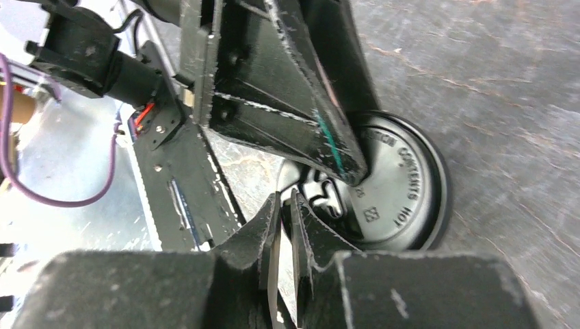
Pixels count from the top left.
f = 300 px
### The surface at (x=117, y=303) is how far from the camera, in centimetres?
3.0

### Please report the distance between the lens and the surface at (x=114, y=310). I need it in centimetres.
3.0

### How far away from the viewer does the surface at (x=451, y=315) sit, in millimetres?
30

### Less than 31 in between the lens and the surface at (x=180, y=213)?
Yep

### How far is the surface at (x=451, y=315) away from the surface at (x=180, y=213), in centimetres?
35.6

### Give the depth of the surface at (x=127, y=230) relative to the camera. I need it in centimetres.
39.9

